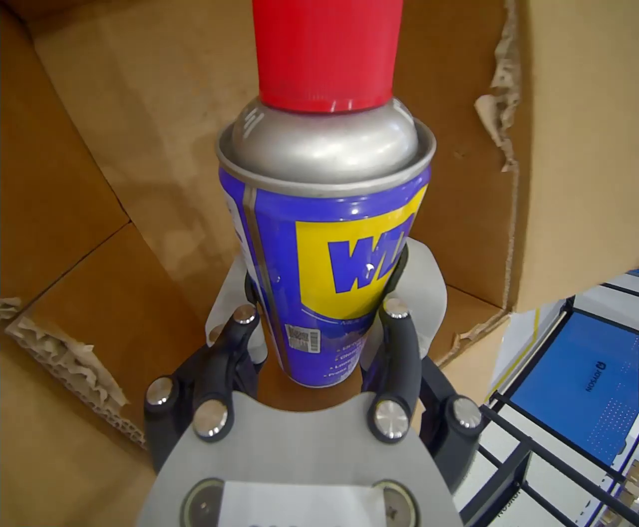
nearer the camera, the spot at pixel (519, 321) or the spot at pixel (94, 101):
the spot at pixel (94, 101)
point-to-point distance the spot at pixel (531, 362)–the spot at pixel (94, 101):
3.7 m
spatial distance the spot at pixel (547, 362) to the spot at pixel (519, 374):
0.3 m
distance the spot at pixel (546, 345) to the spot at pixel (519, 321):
0.9 m
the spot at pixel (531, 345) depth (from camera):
2.4 m
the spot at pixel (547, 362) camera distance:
2.3 m
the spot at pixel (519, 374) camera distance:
2.4 m
